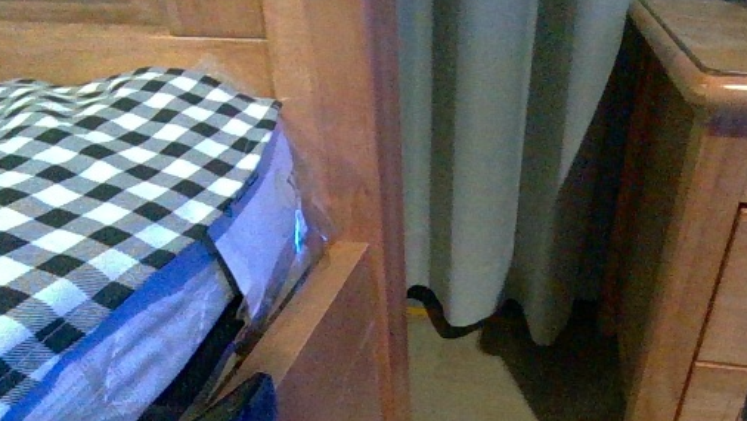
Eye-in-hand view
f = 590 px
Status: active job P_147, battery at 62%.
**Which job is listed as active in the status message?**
P_147

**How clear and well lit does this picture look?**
Rather dim and grainy

**In a straight line, how far is the nightstand at [706, 209] from the fingertips in centimeters? Round it.**
36 cm from the fingertips.

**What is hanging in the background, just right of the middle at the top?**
A curtain

**Where is the checked cover at [102, 195] left-right relative to the gripper fingers, and how far in centimeters? Round it.**
Something like 15 cm left.

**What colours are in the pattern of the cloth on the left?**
The cloth is patterned in black, white and grey.

